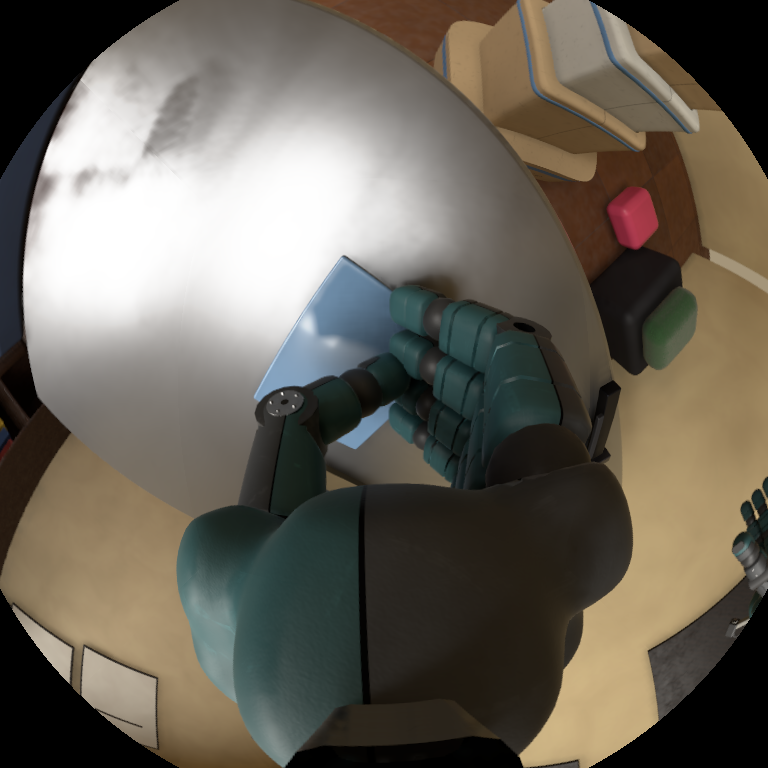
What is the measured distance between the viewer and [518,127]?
370 millimetres

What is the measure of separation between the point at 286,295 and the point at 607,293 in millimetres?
1154

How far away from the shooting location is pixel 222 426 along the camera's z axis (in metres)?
0.233

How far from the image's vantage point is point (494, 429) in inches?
2.41

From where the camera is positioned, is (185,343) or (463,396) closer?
(463,396)

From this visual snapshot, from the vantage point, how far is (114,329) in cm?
15.5

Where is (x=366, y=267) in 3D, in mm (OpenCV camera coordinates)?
(-11, -76, 159)

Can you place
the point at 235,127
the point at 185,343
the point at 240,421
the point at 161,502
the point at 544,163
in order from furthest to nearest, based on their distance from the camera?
the point at 161,502 > the point at 544,163 > the point at 240,421 > the point at 185,343 > the point at 235,127

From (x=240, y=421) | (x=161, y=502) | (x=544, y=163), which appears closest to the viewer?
(x=240, y=421)

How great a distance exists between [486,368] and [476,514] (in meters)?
0.074

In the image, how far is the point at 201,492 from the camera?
313mm

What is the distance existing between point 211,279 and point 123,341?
0.448 feet

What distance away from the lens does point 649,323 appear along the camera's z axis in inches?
22.43

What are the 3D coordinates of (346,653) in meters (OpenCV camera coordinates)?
(-0.004, 0.025, 0.015)

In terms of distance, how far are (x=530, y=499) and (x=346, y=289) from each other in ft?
0.512

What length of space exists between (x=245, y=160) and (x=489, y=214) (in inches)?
6.45

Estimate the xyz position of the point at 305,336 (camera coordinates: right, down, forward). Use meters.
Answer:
(-0.055, -0.034, 0.177)

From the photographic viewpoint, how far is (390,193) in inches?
5.17

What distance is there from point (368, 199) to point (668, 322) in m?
1.065

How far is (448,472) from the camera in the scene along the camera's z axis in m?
0.153

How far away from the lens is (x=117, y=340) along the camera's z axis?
16.2 cm

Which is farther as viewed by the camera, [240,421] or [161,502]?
[161,502]

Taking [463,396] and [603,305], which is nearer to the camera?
[463,396]
